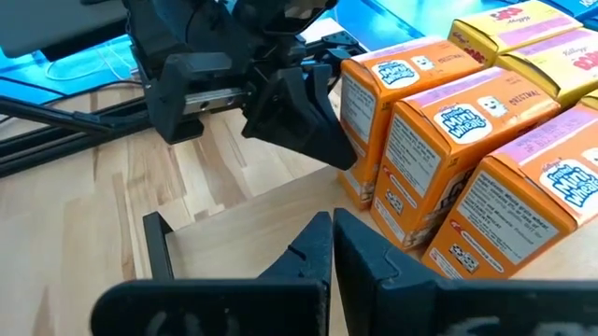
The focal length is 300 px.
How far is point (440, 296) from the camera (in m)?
0.036
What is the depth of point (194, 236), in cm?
25.1
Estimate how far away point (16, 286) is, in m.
0.381
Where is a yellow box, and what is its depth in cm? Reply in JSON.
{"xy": [489, 33], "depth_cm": 19.7}
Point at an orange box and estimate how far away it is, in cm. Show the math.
Position in the image: (528, 200)
Opposite edges: (488, 156), (551, 245)
Apparent size = √((551 - 488)² + (245 - 156)²) = 109 px
True size ≈ 4.4 cm
Depth = focal length × true size / apparent size = 300 × 4.4 / 109 = 12.1 cm
